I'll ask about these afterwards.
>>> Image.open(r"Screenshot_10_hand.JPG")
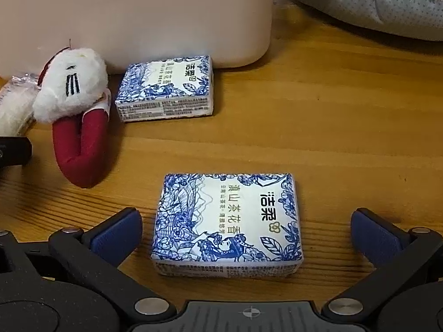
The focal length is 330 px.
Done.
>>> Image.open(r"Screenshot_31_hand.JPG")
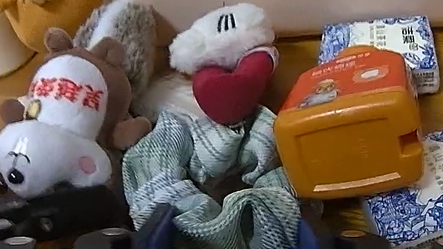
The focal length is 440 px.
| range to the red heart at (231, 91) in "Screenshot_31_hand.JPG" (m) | 0.172 |
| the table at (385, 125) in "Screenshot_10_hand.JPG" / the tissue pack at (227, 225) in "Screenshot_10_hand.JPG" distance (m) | 0.133 |
